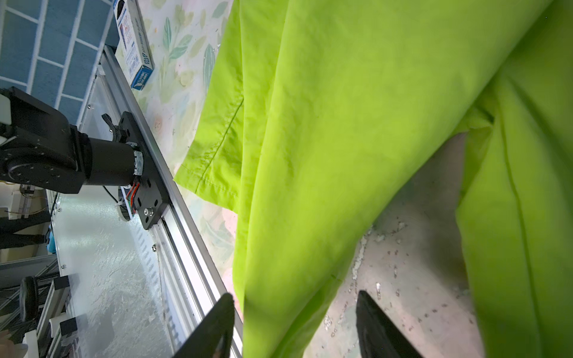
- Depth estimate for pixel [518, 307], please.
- 92mm
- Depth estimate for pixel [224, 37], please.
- 204mm
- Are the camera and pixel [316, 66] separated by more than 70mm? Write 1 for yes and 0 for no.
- 1
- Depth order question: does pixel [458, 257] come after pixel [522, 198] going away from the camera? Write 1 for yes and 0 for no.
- 1
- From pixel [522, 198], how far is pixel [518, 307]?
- 47mm
